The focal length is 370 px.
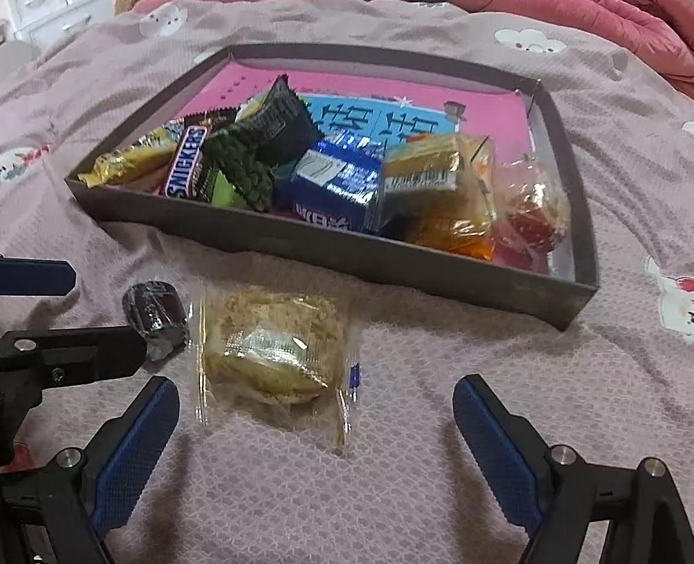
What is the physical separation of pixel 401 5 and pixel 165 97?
375 millimetres

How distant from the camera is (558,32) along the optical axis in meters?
0.353

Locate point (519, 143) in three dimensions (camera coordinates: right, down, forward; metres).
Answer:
(0.127, -0.099, 0.231)

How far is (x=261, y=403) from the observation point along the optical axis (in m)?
0.133

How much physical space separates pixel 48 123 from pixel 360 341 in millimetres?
420

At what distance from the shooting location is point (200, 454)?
118 millimetres

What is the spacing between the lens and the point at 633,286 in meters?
0.160

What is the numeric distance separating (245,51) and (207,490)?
14.32 inches

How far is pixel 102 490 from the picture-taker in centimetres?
5.6

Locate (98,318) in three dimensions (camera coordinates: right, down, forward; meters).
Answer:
(-0.128, 0.019, 0.157)

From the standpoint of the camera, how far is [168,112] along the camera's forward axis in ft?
0.831

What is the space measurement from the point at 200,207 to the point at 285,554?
14.6 centimetres

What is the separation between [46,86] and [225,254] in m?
0.474

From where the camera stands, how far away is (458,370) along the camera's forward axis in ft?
0.466

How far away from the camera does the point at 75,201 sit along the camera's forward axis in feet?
0.620

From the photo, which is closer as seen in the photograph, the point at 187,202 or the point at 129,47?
the point at 187,202

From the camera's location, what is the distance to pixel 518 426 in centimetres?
8.3

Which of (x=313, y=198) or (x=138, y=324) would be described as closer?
(x=138, y=324)

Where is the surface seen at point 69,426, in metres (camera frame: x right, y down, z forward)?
(-0.122, 0.066, 0.120)

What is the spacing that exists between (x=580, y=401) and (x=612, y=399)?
17 millimetres

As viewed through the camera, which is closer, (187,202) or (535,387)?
(535,387)

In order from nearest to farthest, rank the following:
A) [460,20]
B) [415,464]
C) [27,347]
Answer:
1. [27,347]
2. [415,464]
3. [460,20]

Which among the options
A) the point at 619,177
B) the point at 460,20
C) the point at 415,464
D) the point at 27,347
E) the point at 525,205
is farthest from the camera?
the point at 460,20
